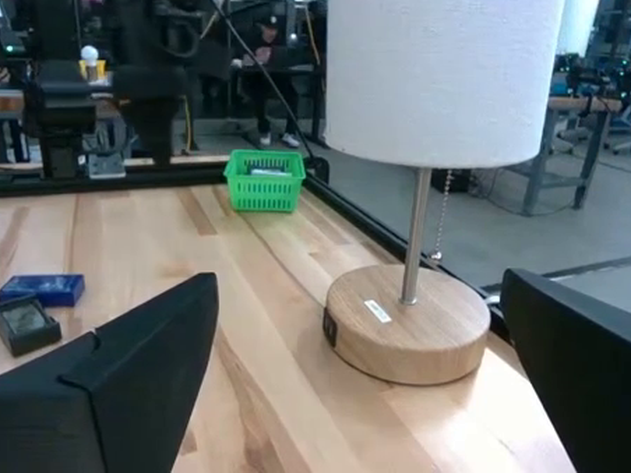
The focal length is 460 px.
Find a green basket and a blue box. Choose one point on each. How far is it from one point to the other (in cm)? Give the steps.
Green basket: at (261, 193), depth: about 64.2 cm
Blue box: at (56, 289), depth: about 40.0 cm
Difference in the image plane: about 17.8 cm
Depth difference = 64.2 - 40.0 = 24.2 cm
Total distance = sqrt(difference in the image plane^2 + depth difference^2) = sqrt(17.8^2 + 24.2^2) = 30.0 cm
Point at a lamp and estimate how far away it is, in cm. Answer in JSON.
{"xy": [444, 35], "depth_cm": 25.0}
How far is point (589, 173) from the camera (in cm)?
339.3
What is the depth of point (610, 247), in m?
2.839
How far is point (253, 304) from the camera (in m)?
0.431
